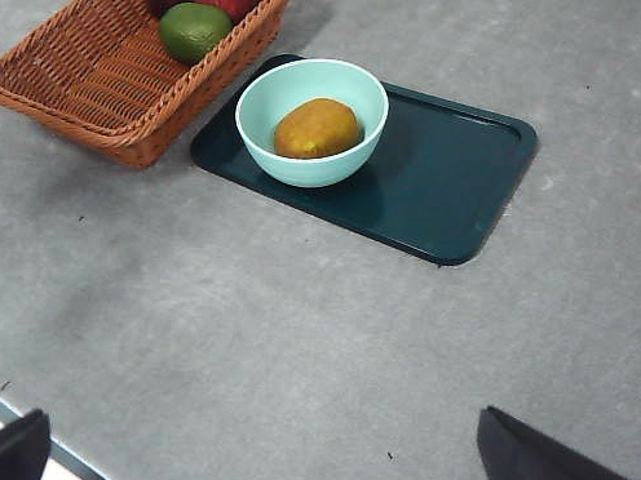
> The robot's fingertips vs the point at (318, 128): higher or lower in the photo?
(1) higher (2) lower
2
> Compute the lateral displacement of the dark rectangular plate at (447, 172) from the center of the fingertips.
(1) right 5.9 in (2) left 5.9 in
1
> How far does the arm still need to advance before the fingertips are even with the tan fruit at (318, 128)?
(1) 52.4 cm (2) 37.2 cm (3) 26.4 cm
2
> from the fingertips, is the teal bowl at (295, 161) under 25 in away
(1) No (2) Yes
2
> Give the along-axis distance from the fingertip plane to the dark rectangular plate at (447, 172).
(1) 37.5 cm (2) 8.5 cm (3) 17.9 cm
1
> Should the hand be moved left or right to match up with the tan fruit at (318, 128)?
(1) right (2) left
1
